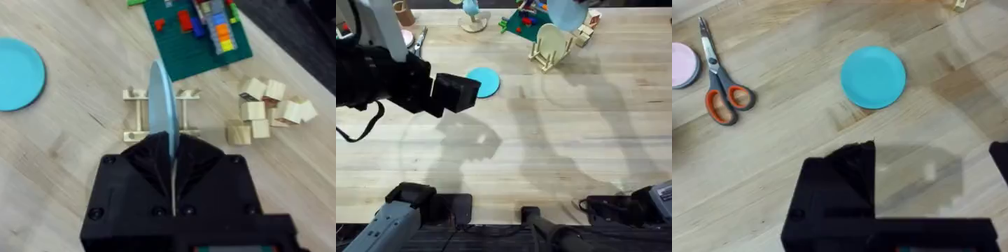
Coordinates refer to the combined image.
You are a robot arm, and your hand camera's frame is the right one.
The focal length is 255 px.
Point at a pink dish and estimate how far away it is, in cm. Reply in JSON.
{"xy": [673, 64], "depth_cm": 44.8}
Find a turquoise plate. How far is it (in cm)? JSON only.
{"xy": [873, 77], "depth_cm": 45.5}
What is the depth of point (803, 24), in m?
0.473
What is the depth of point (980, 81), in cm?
46.0
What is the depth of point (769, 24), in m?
0.472
